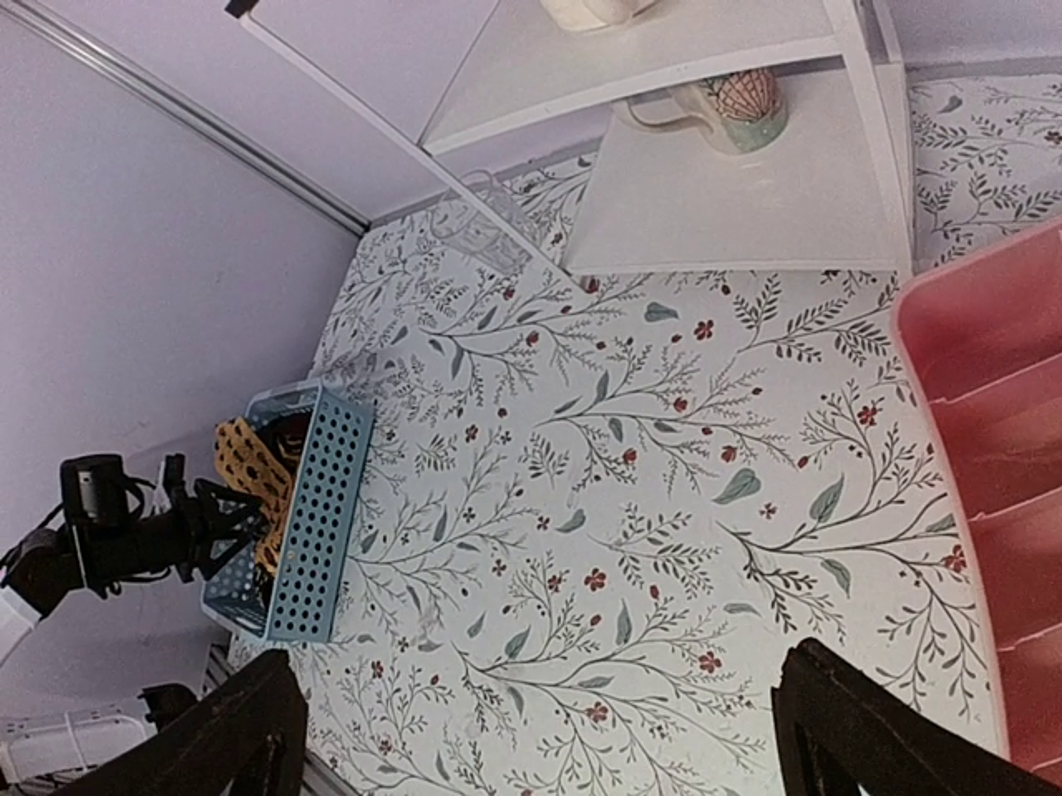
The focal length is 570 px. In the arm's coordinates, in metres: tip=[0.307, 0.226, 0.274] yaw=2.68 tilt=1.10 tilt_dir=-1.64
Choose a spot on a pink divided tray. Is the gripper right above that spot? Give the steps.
Pink divided tray: pixel (979, 322)
Spot straight below the gripper: (819, 660)
Offset right in the image: about 0.147 m
Offset up in the image: about 0.158 m
Image right, in the arm's axes = (cos(yaw), sin(yaw)) = (cos(2.68), sin(2.68)) = (-0.895, 0.445)
Image up, in the arm's axes = (-sin(yaw), cos(yaw)) = (-0.445, -0.895)
Move = offset right * image right + offset up * image up = 0.147 * (-0.895, 0.445) + 0.158 * (-0.445, -0.895) = (-0.202, -0.076) m
Target = tip + move = (0.307, 0.226) + (-0.202, -0.076) = (0.105, 0.150) m
Distance to move = sqrt((-0.202)^2 + (-0.076)^2) = 0.216 m
Lined up (within 0.02 m)? 0.216 >= 0.02, so no
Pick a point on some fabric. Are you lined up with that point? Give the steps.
Fabric: pixel (636, 488)
Spot straight below the gripper: (819, 660)
Offset right in the image: about -0.109 m
Offset up in the image: about 0.139 m
Image right, in the arm's axes = (cos(yaw), sin(yaw)) = (cos(2.68), sin(2.68)) = (-0.895, 0.445)
Image up, in the arm's axes = (-sin(yaw), cos(yaw)) = (-0.445, -0.895)
Move = offset right * image right + offset up * image up = -0.109 * (-0.895, 0.445) + 0.139 * (-0.445, -0.895) = (0.036, -0.173) m
Target = tip + move = (0.307, 0.226) + (0.036, -0.173) = (0.343, 0.053) m
Distance to move = sqrt(0.036^2 + (-0.173)^2) = 0.177 m
Lined up (within 0.02 m)? 0.177 >= 0.02, so no
